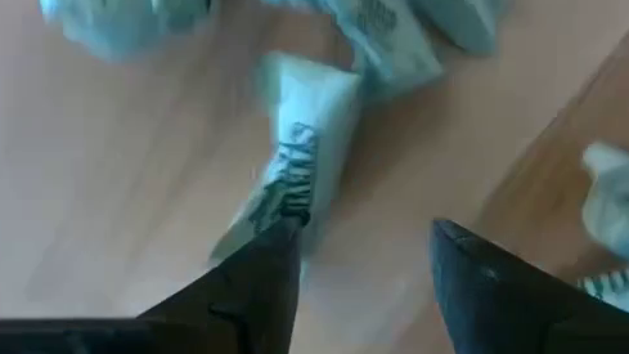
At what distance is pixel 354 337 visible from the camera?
0.400 feet

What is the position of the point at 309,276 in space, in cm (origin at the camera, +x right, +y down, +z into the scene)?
(-0.1, 2.7, 11.5)

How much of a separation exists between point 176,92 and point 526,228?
96 mm

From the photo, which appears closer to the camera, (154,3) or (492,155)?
(154,3)

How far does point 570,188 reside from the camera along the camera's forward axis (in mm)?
105

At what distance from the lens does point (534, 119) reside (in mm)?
99

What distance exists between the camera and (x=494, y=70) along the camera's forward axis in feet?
0.314

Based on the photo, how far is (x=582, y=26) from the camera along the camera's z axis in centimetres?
9.2

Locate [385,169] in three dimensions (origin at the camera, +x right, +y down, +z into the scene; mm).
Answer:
(18, -2, 104)

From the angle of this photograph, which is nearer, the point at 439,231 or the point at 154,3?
the point at 154,3

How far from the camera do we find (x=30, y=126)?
0.339 feet

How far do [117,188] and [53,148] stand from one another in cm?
1.8

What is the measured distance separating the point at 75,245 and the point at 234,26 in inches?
2.84

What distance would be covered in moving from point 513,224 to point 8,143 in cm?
13.0

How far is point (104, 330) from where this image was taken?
0.036 m

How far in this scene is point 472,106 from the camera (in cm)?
9.9

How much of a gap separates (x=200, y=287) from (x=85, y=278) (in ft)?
0.218

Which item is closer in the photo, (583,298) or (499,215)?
(583,298)

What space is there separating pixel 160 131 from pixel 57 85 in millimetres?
26

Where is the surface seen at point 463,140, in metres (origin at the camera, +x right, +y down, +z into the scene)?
(0.037, -0.009, 0.101)

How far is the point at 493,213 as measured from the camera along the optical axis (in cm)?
10.8
